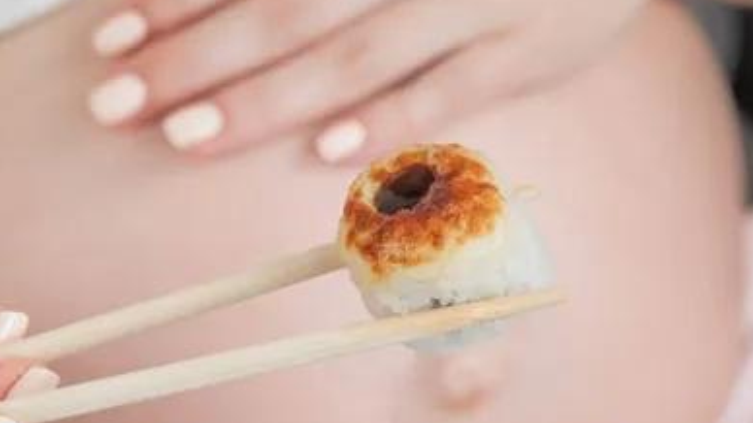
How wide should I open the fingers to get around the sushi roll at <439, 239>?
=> about 3.9 centimetres
